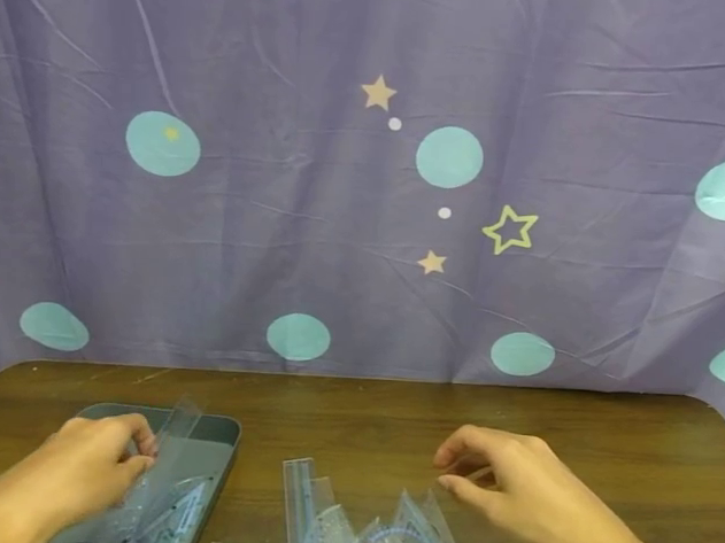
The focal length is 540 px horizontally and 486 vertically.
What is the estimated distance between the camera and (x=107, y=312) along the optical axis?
2.312ft

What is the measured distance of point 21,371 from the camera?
74.2 cm

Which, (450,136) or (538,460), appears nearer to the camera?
(538,460)

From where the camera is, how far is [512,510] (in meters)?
0.349

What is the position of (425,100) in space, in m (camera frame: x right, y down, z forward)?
(0.066, -0.196, 0.562)

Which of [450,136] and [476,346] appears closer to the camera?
[450,136]

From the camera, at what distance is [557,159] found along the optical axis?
0.565 metres

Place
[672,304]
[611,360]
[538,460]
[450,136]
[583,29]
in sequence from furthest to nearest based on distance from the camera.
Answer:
[611,360], [672,304], [450,136], [583,29], [538,460]

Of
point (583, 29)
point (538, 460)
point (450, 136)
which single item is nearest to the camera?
point (538, 460)

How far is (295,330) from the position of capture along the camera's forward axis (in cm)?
72.6

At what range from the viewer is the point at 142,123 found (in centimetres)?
56.2

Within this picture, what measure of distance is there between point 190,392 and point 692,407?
2.358 feet

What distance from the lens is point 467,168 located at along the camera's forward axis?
587 mm

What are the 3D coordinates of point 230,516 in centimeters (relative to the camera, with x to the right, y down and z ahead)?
(-13.4, 27.7, 54.6)

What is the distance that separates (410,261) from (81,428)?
40.2 cm

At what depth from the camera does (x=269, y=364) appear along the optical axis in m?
0.756

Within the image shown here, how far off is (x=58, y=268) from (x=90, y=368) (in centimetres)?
17.2

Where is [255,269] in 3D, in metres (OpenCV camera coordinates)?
(-0.130, -0.003, 0.670)

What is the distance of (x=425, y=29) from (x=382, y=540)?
1.832 ft

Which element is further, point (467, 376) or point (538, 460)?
point (467, 376)

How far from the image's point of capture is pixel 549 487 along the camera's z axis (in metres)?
0.347

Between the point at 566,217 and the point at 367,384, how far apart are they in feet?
1.197

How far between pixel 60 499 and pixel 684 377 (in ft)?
2.463
